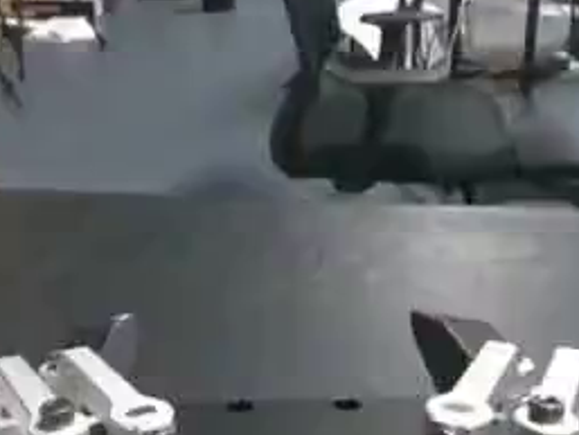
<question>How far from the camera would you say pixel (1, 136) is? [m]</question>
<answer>3.099m</answer>
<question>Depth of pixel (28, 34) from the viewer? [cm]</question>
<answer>459.6cm</answer>
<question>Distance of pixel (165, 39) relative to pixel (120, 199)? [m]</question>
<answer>4.117m</answer>
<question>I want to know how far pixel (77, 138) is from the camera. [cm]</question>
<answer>309.4cm</answer>
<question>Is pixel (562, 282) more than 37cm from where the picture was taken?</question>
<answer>yep</answer>
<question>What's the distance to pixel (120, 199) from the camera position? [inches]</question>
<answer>24.8in</answer>
